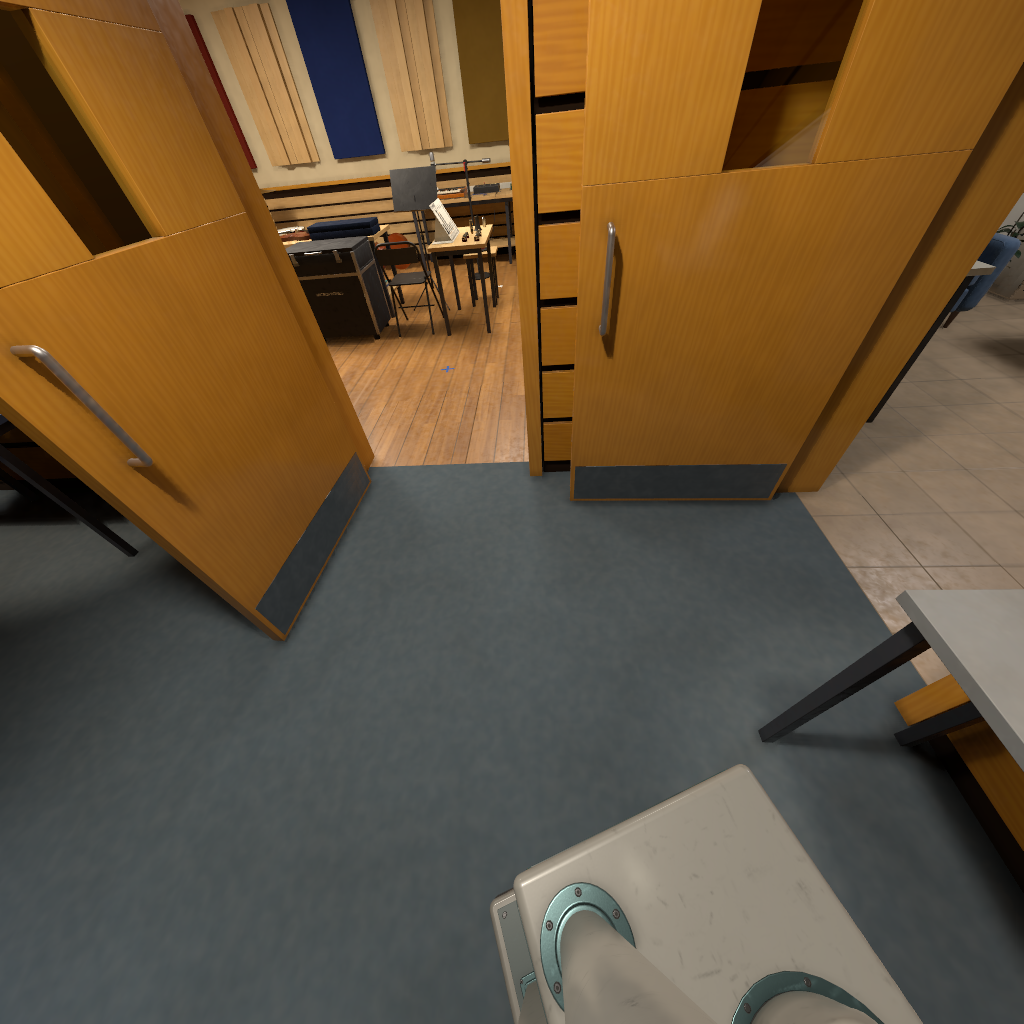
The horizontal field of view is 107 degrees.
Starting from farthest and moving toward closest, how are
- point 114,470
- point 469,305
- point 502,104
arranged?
1. point 502,104
2. point 469,305
3. point 114,470

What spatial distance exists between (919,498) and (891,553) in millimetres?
464

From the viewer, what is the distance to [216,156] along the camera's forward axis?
123.3 cm

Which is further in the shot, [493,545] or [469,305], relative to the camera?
[469,305]

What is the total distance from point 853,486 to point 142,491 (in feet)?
9.591

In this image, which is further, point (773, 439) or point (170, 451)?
point (773, 439)

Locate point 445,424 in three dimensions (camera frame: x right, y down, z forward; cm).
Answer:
(-46.8, -61.6, 266.6)

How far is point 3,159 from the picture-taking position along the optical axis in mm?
773

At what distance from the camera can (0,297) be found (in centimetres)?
77.4

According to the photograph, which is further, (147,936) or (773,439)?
(773,439)

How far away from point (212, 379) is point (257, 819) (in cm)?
141.3

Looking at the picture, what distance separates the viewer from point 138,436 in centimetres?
103.0

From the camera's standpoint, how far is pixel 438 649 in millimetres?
1526

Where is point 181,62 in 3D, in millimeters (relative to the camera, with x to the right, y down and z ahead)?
(-1037, -1410, 1187)

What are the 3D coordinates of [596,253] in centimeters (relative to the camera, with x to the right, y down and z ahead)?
(27.2, -83.1, 121.7)

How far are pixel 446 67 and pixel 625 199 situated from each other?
5.660 meters

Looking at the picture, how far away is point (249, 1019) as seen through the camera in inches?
36.14

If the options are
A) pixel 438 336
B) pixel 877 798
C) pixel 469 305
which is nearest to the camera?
pixel 877 798

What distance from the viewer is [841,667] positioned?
1.357 metres

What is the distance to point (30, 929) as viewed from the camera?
1059 millimetres

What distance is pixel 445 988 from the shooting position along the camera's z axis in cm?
92.6

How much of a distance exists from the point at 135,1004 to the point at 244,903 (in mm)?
264

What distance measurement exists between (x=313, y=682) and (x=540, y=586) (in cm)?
98.4
